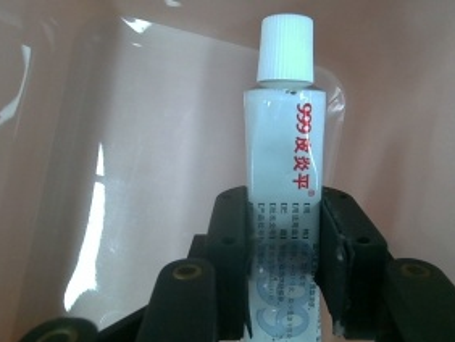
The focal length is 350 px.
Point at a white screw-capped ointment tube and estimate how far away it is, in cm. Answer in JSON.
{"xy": [284, 107], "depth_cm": 9.3}
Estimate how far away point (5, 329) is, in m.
0.17
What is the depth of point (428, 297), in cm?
6.4
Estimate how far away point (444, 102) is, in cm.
11.5
